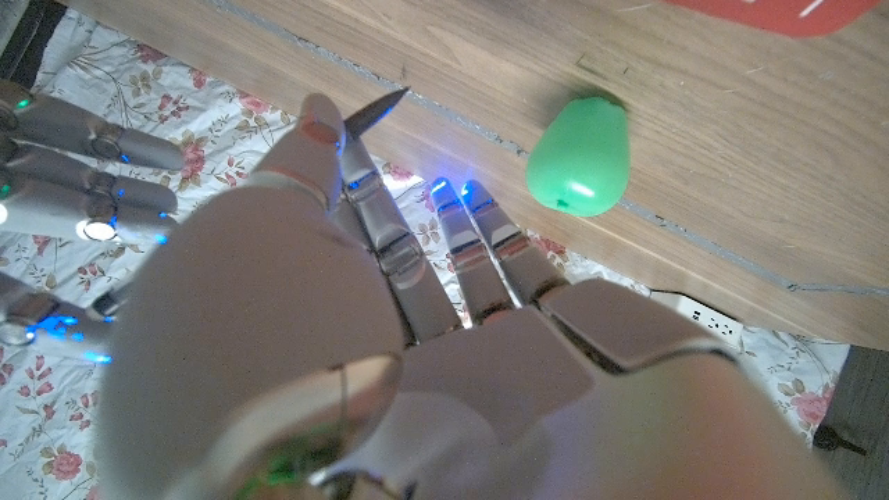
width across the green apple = 6.2 cm
